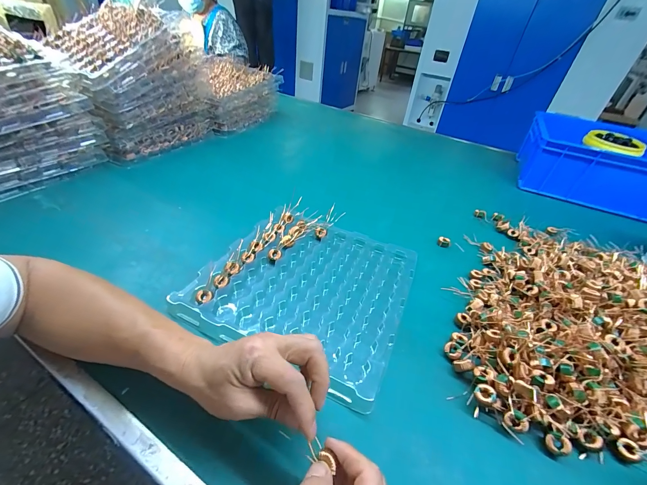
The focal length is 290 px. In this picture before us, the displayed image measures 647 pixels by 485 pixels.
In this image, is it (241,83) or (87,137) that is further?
(241,83)

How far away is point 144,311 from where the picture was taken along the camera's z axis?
0.316 meters

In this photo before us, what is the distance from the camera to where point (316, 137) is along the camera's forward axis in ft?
4.123

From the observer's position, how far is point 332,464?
221 mm

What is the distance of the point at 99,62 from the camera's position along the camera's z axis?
59.1 centimetres

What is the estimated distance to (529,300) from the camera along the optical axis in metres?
0.429

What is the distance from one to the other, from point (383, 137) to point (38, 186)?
1.033 metres

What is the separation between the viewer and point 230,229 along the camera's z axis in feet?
1.806

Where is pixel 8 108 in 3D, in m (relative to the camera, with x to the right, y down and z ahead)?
(-0.555, -0.236, 0.504)

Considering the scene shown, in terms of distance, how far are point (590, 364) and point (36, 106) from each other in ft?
3.152

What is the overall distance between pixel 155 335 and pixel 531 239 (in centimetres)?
65.9

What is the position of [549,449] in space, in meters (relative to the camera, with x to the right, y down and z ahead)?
(0.233, 0.214, 0.295)

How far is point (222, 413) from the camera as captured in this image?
0.796ft

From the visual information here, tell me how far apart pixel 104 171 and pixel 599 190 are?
46.81 inches

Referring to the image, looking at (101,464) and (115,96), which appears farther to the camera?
(101,464)

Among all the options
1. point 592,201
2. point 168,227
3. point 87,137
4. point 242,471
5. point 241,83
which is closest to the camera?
point 242,471

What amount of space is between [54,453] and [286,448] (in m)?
0.976

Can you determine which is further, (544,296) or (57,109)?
(57,109)

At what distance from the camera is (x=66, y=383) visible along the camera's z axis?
0.298 meters

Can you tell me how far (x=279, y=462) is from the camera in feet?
0.877

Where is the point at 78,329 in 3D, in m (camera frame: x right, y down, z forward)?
(-0.252, 0.090, 0.294)

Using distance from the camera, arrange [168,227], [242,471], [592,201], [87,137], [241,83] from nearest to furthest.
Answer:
[242,471]
[168,227]
[87,137]
[592,201]
[241,83]

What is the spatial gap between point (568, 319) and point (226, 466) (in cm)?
45.7
